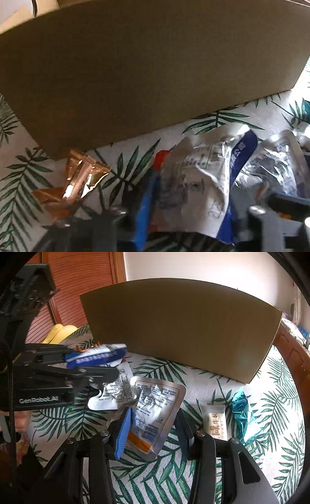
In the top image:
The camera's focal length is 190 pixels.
<question>What's the range from the camera to the copper foil wrapper at (79, 182)?
(A) 9 centimeters (B) 13 centimeters</question>
<answer>B</answer>
<question>Find the depth of the cardboard box at (153, 59).
(A) 19 centimeters (B) 11 centimeters</question>
<answer>B</answer>
<question>Measure how far the copper foil wrapper at (79, 182) and the cardboard box at (153, 59) are from each other.
(A) 5 centimeters (B) 10 centimeters</question>
<answer>B</answer>
